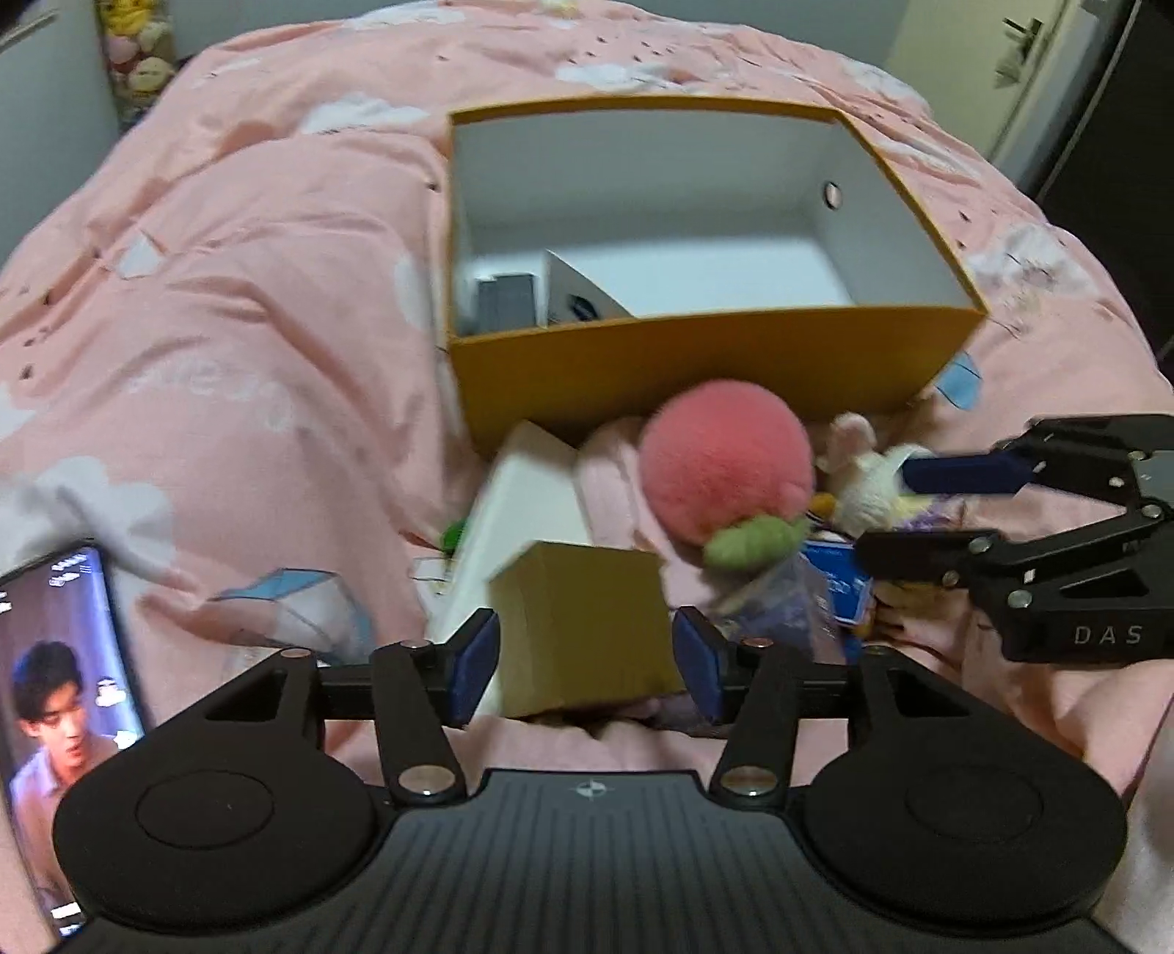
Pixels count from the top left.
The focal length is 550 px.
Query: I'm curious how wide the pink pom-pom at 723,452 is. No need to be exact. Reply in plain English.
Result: I'd put it at 8 centimetres.
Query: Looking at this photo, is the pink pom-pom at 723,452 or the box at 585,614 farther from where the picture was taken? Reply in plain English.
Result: The pink pom-pom is further.
